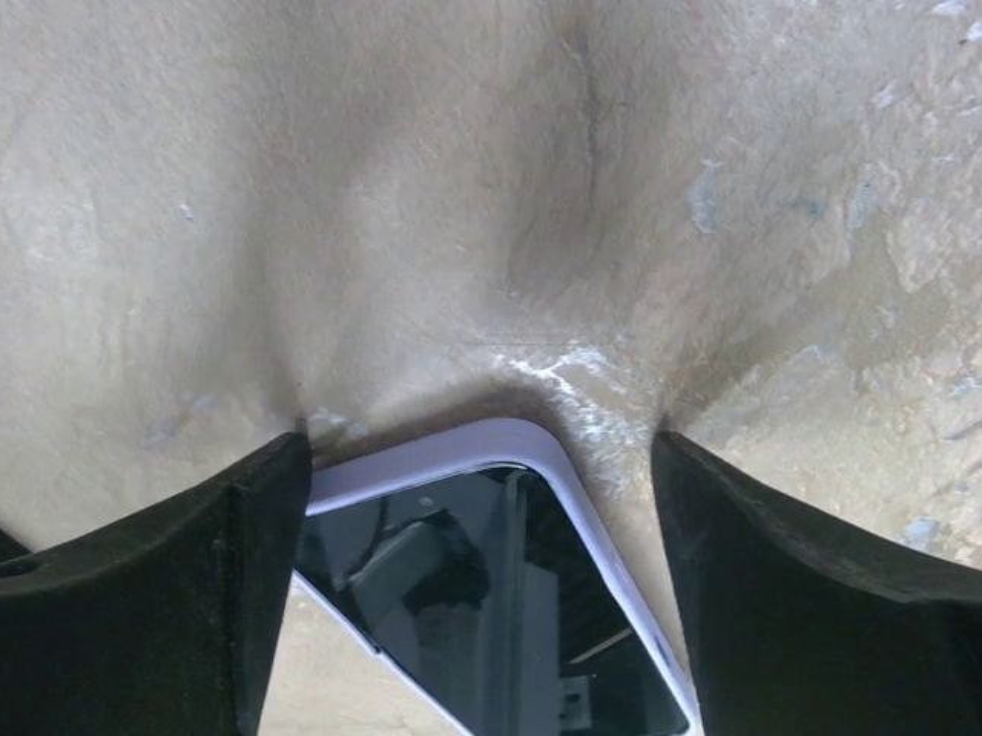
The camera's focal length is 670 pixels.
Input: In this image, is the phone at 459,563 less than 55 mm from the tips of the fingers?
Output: Yes.
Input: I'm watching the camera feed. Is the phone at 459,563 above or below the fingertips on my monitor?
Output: Below.
